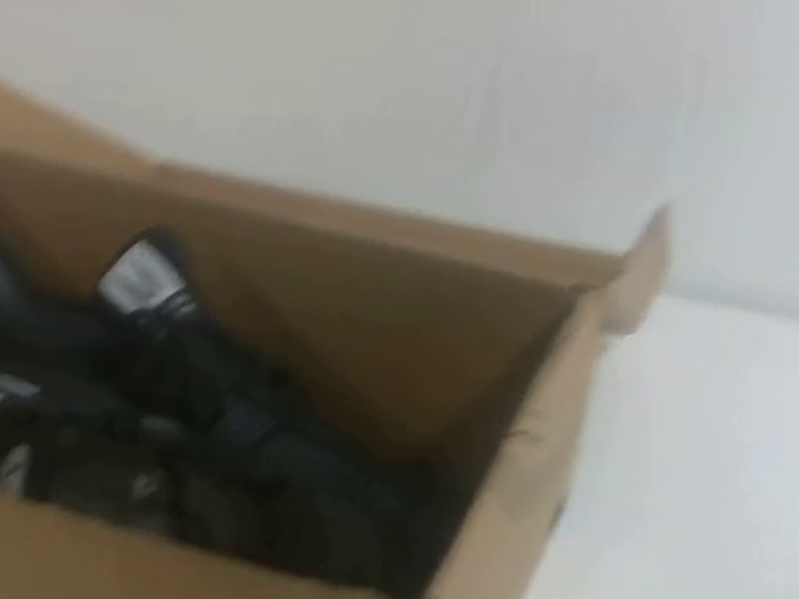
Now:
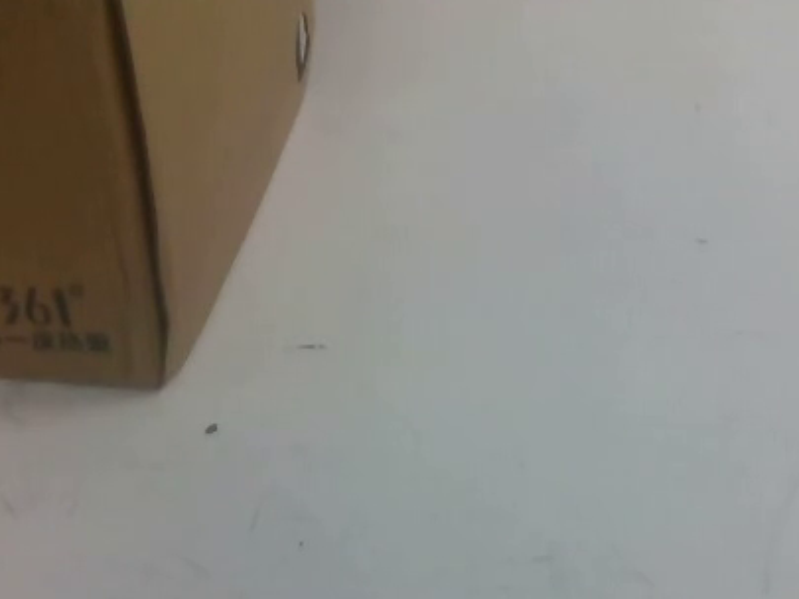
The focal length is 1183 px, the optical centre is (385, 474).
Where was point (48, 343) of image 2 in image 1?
out of view
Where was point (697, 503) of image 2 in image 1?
out of view
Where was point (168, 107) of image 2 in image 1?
out of view
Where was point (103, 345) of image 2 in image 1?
out of view
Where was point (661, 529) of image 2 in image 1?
out of view
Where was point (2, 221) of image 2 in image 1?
out of view
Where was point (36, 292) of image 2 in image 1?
out of view
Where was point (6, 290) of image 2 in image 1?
out of view
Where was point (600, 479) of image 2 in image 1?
out of view
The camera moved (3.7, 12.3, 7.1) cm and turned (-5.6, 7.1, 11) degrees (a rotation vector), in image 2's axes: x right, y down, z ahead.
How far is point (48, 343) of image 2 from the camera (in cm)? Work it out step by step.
Match in image 1: out of view, so can't triangulate
Depth by eye ≈ 33.4 cm
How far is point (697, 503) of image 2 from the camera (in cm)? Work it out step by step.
Match in image 1: out of view, so can't triangulate
Depth by eye ≈ 30.1 cm
